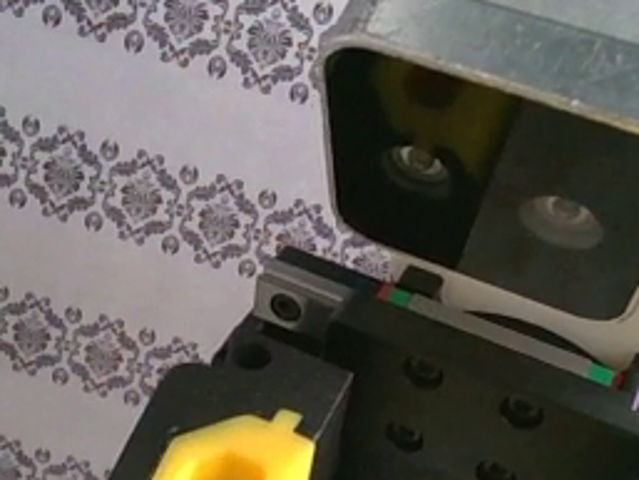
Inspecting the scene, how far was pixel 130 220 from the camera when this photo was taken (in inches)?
29.00

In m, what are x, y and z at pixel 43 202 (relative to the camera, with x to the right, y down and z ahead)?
(-0.207, -0.027, 0.736)

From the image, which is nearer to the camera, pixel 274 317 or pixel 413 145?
pixel 413 145

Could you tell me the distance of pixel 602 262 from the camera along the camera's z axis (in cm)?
13.0

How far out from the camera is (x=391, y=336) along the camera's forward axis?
160 mm

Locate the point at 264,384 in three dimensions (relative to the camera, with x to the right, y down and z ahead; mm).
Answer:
(-9, 23, 153)

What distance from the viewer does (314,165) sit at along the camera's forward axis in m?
0.72

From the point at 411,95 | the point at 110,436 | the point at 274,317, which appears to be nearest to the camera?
the point at 411,95

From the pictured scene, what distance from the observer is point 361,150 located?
0.440 ft

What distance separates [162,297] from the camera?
0.75 metres

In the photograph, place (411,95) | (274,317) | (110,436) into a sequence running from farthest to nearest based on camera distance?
(110,436) > (274,317) > (411,95)

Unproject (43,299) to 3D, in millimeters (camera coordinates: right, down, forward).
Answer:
(-216, 47, 758)

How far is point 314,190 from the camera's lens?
0.72 meters

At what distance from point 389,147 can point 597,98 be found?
32 millimetres

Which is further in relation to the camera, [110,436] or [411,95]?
[110,436]

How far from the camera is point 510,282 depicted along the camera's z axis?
0.469 feet

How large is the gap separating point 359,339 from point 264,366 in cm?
1.6

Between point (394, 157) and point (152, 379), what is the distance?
2.189 ft

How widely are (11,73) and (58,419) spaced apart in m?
0.28

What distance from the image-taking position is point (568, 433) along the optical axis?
0.15 metres

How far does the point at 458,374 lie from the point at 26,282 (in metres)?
0.65

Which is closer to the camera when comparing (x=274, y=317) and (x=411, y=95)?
(x=411, y=95)
